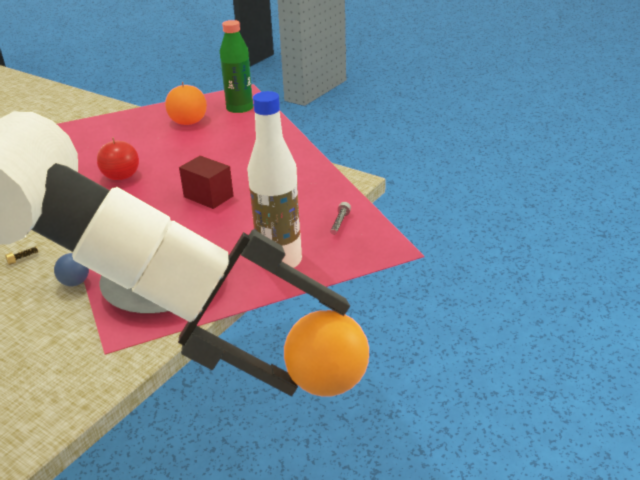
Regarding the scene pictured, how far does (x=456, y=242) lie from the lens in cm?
217.6

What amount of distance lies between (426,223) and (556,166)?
0.606 m

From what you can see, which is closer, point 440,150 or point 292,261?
point 292,261

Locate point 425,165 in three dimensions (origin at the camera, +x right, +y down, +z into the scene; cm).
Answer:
(37.9, -26.8, 258.0)

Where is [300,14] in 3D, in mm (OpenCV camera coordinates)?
(-77, -888, 2825)

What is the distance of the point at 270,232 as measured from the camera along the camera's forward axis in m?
0.902

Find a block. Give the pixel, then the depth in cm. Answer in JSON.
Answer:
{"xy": [206, 181], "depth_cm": 104.7}

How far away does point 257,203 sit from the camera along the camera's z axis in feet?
2.904

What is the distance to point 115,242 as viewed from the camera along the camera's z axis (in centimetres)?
55.0

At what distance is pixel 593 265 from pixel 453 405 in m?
0.704

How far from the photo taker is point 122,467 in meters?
1.531

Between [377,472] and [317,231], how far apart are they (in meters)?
0.707

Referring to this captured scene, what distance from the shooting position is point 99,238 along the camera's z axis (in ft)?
1.796

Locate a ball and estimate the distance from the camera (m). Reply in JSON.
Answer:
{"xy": [70, 271], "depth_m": 0.899}

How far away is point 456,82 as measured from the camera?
320.0 cm

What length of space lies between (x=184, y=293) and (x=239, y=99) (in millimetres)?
818

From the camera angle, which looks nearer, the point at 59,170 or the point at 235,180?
the point at 59,170

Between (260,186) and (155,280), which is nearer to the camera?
(155,280)

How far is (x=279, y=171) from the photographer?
0.858 m
